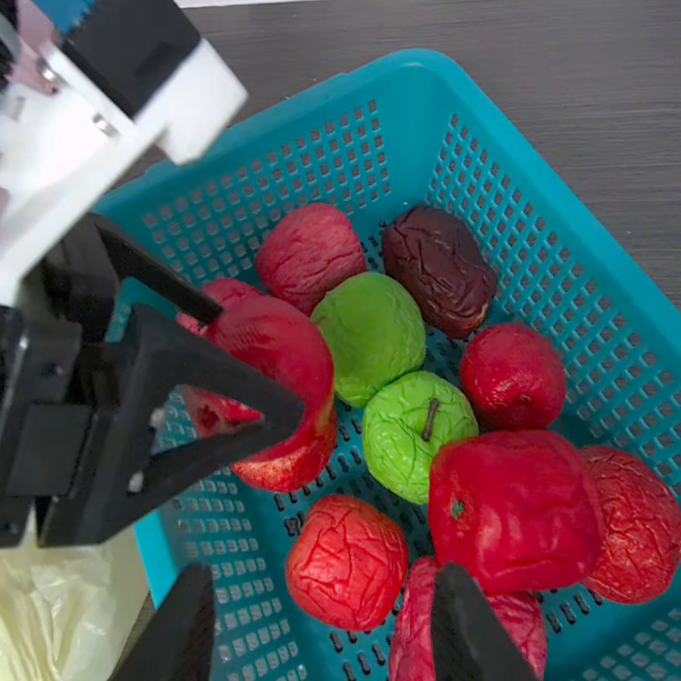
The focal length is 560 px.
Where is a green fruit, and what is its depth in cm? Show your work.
Position in the image: (369, 320)
Opposite edges: (353, 277), (388, 383)
Span in pixels = √((388 - 353)² + (383 - 277)²) = 112 px
Physical span ≈ 5.9 cm
Depth = focal length · physical span / span in pixels = 560 · 5.9 / 112 = 29.5 cm
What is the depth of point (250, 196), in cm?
33.9
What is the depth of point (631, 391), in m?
0.288
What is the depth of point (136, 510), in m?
0.160
